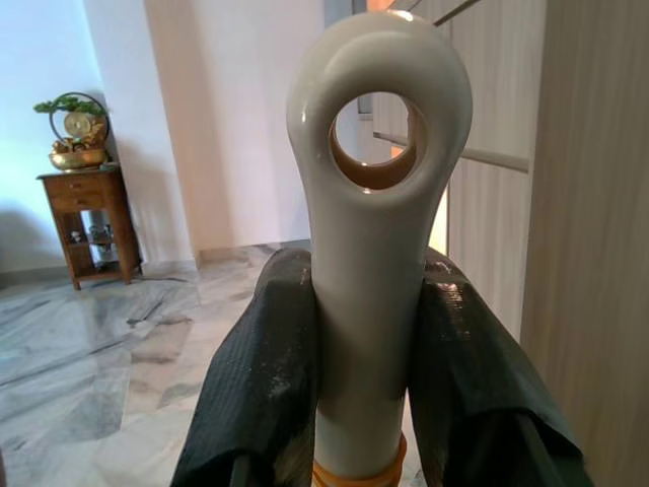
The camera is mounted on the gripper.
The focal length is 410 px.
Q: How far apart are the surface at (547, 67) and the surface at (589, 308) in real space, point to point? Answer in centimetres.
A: 44.8cm.
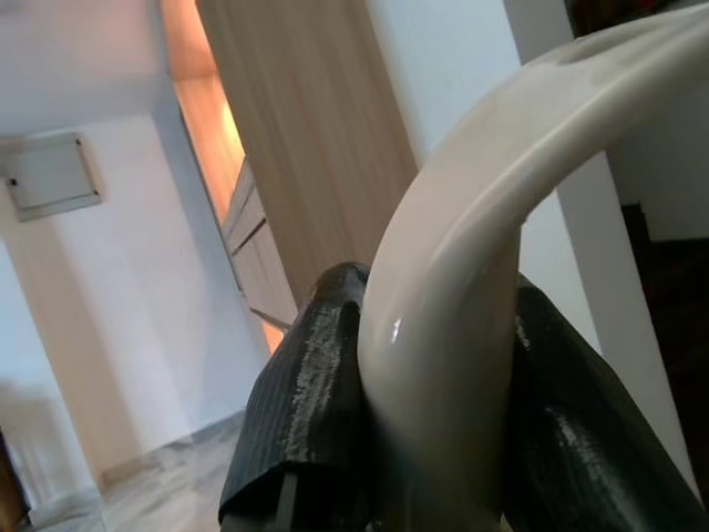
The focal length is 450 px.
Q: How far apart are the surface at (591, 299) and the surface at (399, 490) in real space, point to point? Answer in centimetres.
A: 94.6cm.
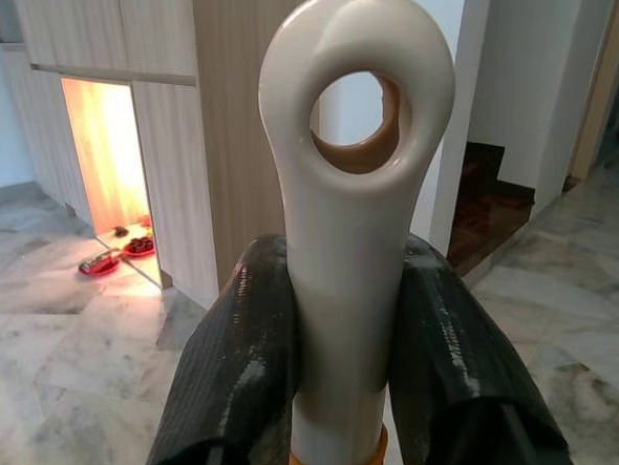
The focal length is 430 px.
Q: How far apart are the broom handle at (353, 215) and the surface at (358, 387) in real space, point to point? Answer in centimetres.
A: 3.6cm.
